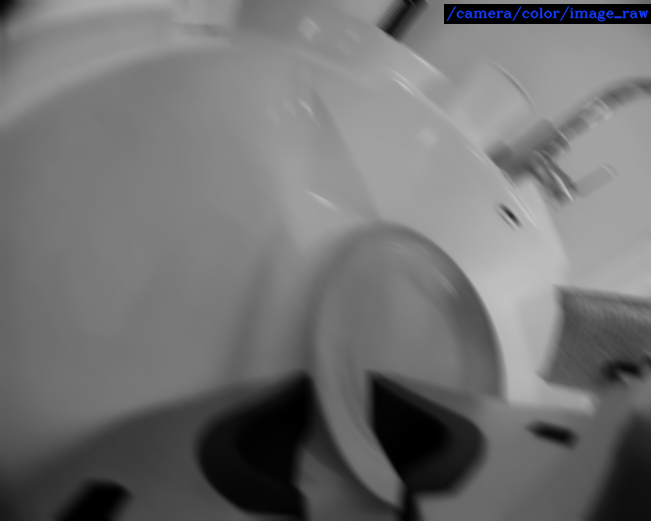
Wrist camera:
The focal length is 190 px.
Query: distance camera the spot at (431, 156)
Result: Roughly 15.6 centimeters from the viewpoint.
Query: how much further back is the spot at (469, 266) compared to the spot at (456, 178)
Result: Roughly 8.1 centimeters.
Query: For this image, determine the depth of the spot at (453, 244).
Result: The camera is 22.4 centimeters from the spot at (453, 244).
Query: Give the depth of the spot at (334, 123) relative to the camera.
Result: Roughly 14.3 centimeters.
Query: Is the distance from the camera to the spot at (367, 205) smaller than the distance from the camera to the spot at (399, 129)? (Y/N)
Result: N
